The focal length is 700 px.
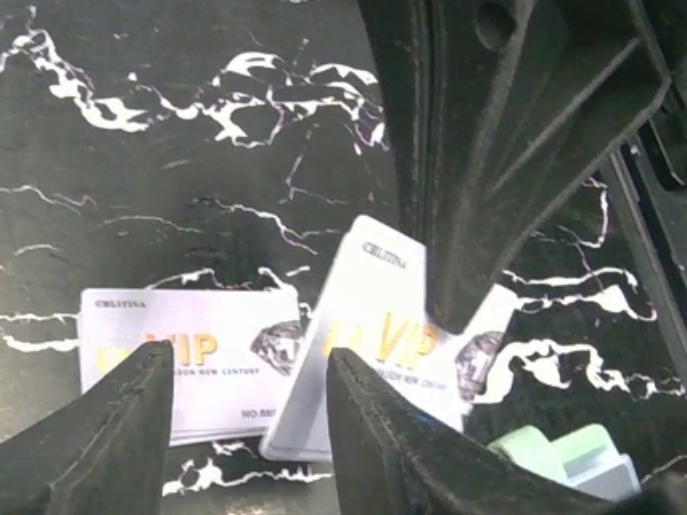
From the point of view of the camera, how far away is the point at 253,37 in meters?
0.338

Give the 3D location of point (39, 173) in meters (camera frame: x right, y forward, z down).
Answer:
(-0.121, 0.266, -0.034)

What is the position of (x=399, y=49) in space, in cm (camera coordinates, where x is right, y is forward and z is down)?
(1.1, 15.2, -4.4)

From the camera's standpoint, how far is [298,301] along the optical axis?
0.956 feet

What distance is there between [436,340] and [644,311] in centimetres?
22.7

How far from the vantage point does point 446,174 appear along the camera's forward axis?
16.0cm

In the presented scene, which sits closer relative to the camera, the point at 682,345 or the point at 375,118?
the point at 375,118

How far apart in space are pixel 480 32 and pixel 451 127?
0.86 inches

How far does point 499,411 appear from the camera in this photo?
31.2 centimetres

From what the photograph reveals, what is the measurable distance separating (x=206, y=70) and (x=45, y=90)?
2.93 inches

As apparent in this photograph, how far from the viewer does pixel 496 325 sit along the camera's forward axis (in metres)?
0.205

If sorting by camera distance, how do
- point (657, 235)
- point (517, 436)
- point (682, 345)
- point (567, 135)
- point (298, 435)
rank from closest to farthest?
point (298, 435) < point (567, 135) < point (517, 436) < point (682, 345) < point (657, 235)

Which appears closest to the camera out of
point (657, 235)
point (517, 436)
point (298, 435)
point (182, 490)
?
point (298, 435)

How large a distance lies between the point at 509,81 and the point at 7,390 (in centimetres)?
19.1

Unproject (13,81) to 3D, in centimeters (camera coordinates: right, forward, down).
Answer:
(-13.7, 27.7, -7.4)

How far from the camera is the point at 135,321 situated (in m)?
0.251

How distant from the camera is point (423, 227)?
0.170 metres

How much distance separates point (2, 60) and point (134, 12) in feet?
0.219

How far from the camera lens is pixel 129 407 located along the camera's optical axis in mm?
100

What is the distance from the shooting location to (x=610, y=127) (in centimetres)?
17.9

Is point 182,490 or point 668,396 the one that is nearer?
point 182,490

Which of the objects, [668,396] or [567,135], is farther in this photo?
[668,396]

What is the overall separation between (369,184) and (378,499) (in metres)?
0.255
